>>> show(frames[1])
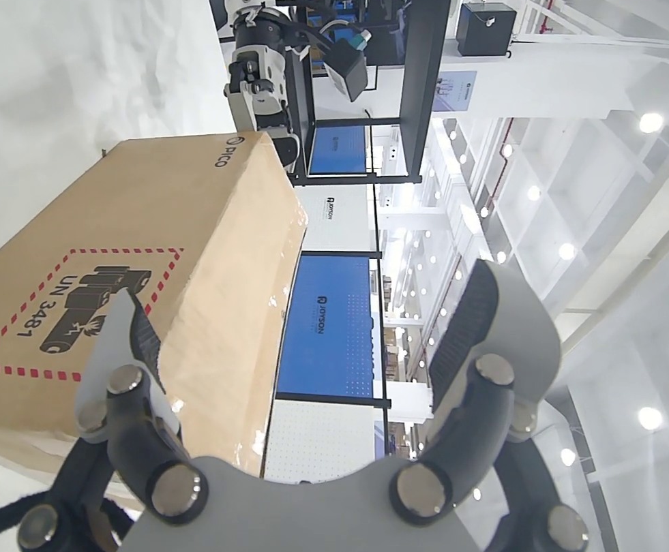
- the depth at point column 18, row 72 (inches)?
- Roughly 8.6 inches.
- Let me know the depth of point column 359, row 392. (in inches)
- Roughly 99.1 inches.
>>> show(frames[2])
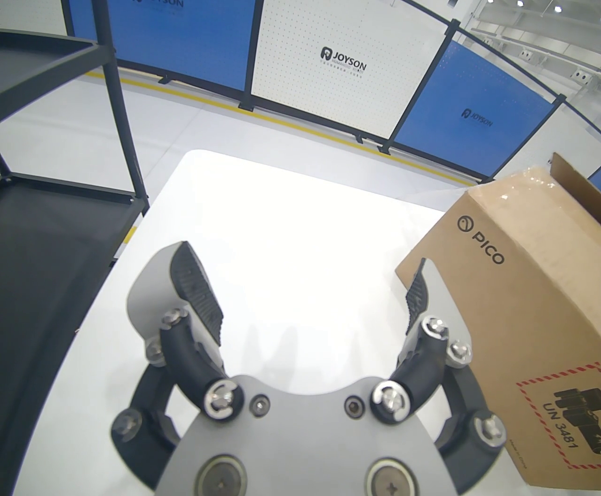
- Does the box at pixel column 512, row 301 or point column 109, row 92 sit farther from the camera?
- Point column 109, row 92.
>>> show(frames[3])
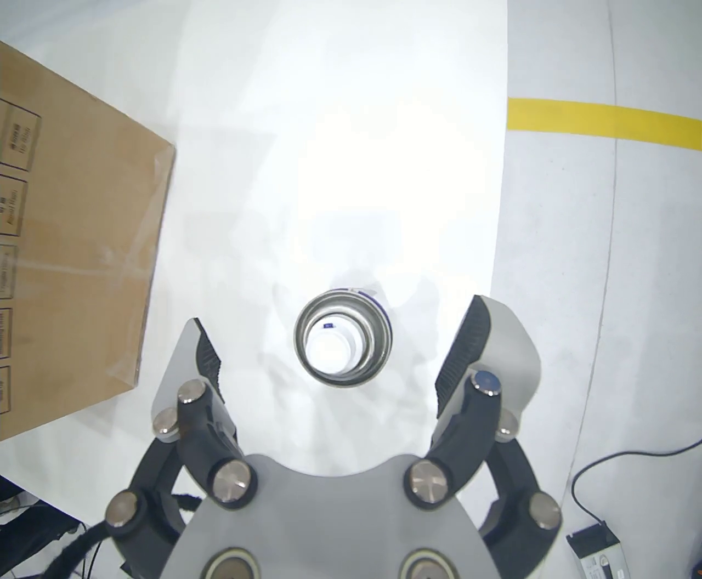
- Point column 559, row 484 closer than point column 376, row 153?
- No.
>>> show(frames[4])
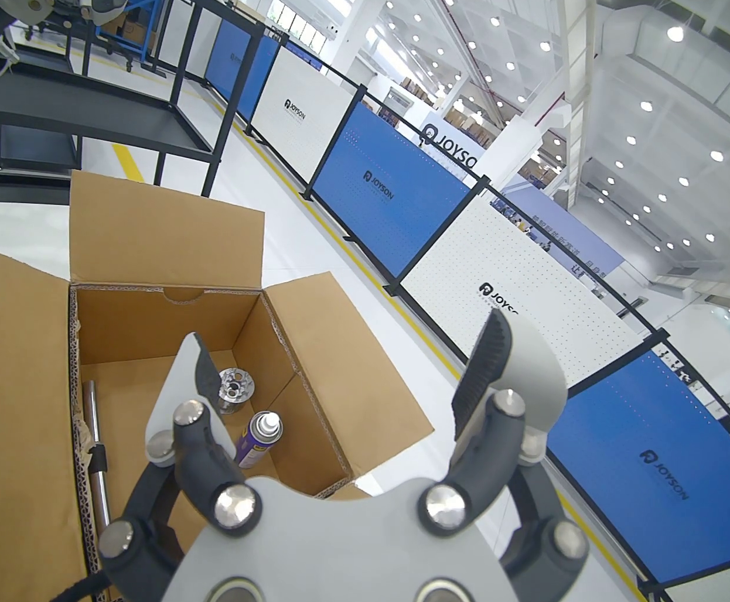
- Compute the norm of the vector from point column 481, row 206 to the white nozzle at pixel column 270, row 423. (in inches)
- Roughly 90.4 inches.
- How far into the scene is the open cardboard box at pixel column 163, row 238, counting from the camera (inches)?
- Roughly 13.2 inches.
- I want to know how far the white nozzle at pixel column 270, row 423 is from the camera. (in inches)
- Roughly 13.2 inches.
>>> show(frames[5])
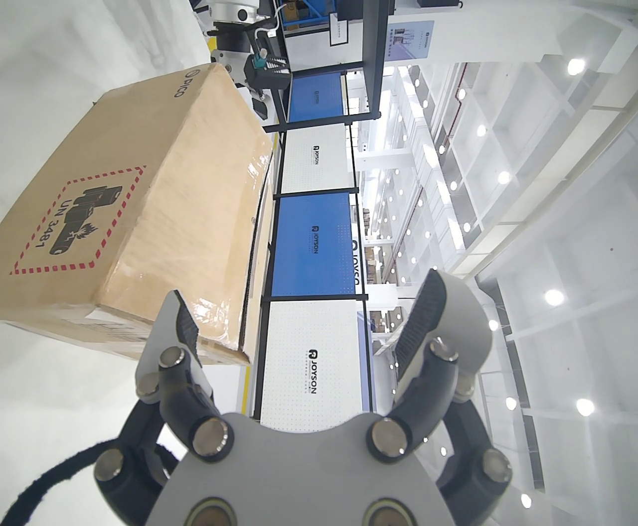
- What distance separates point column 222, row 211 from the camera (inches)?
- Roughly 9.8 inches.
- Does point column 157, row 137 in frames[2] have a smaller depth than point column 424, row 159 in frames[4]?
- Yes.
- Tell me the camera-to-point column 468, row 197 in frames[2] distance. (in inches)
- Roughly 9.5 inches.
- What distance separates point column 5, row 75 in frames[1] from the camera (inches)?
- Roughly 8.2 inches.
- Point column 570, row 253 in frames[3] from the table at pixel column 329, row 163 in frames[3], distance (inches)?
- Roughly 32.4 inches.
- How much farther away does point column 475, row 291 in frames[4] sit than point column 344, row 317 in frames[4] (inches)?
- Roughly 74.3 inches.
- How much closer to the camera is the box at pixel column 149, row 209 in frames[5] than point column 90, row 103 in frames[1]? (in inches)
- 4.9 inches.
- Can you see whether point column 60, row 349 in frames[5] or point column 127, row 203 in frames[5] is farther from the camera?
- Point column 60, row 349 in frames[5].
